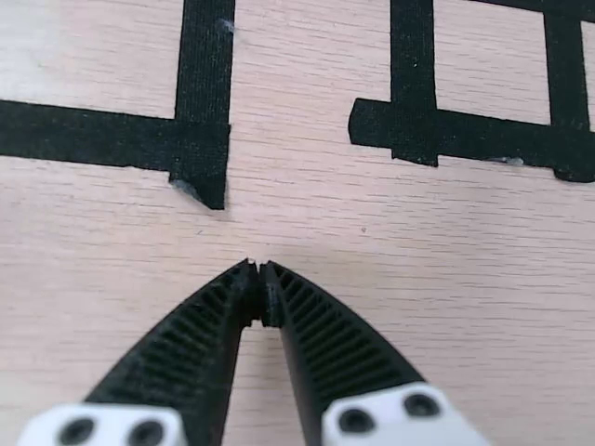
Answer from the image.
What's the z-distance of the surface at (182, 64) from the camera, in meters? It's roughly 0.150 m from the lens.
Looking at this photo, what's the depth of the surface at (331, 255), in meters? 0.147 m, roughly.
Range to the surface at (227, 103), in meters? The camera is 0.150 m from the surface at (227, 103).
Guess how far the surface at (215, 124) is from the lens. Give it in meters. It's 0.148 m away.
